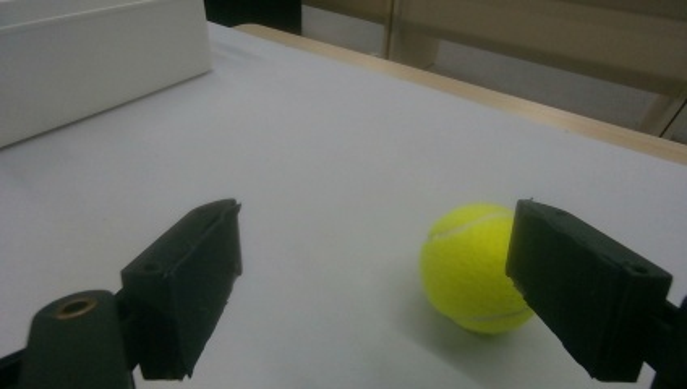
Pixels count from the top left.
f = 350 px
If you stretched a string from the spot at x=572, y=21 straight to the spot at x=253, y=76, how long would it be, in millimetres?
Somewhere around 1456 millimetres.
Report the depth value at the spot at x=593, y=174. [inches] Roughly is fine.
That's 13 inches.
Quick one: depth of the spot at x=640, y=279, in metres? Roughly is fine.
Approximately 0.06 metres.
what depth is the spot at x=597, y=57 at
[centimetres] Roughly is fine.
138 centimetres from the camera.
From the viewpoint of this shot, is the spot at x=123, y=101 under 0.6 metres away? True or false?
True
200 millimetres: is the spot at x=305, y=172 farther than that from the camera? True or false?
True
